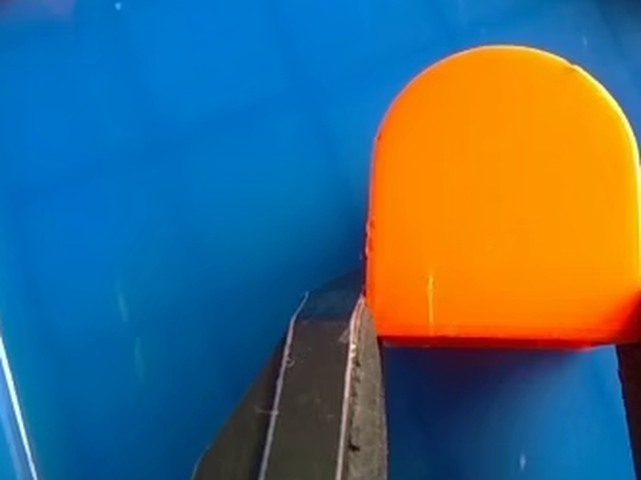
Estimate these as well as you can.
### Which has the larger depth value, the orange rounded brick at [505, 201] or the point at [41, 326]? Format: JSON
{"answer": "point at [41, 326]"}

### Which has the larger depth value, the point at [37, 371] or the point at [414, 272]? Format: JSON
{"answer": "point at [37, 371]"}

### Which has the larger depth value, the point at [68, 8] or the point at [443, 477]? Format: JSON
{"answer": "point at [68, 8]"}

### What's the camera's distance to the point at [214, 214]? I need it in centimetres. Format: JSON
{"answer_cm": 12.1}

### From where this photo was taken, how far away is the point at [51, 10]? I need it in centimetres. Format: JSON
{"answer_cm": 13.3}

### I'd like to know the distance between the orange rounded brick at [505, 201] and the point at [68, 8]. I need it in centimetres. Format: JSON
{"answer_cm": 8.5}

